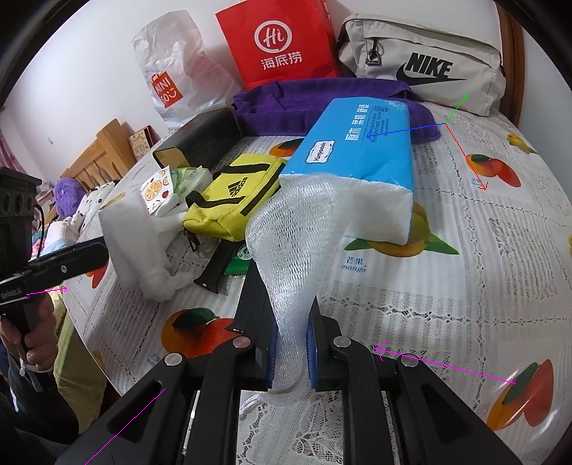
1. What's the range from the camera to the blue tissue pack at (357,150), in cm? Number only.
13.0
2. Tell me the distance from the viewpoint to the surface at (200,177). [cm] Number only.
22.4
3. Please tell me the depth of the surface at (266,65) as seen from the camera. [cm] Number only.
38.2
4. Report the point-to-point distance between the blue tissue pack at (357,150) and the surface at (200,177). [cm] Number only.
17.2
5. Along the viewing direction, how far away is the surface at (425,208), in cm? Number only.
16.0
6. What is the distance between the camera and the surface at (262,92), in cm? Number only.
42.1
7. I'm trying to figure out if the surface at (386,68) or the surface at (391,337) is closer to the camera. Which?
surface at (391,337)
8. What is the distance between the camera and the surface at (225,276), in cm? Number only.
16.8
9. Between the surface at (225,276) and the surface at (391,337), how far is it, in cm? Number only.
12.8
